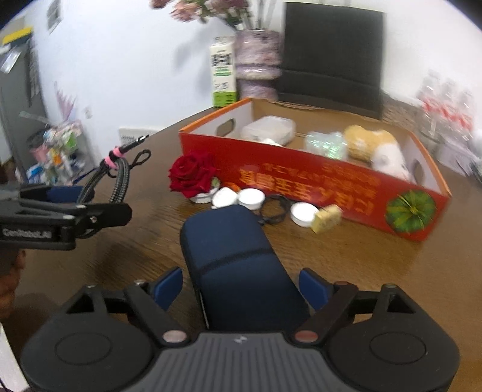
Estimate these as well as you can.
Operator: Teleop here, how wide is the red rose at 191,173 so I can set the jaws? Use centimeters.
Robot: 5.6 cm
